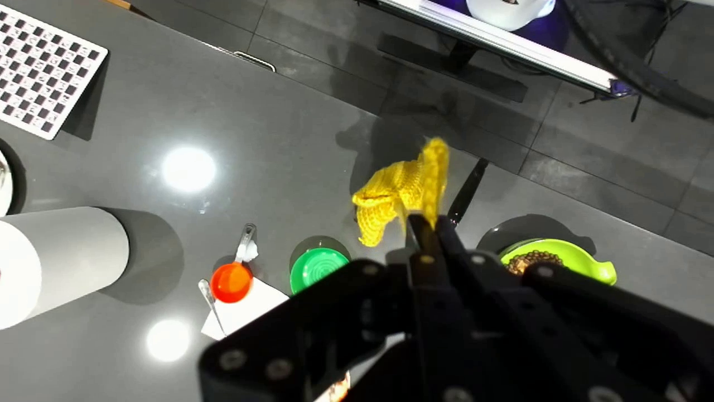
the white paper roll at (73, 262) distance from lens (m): 0.66
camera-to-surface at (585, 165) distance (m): 1.65
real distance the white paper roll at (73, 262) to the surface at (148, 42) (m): 0.42
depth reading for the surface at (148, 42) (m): 0.78
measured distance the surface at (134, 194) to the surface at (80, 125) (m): 0.17
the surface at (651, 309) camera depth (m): 0.10
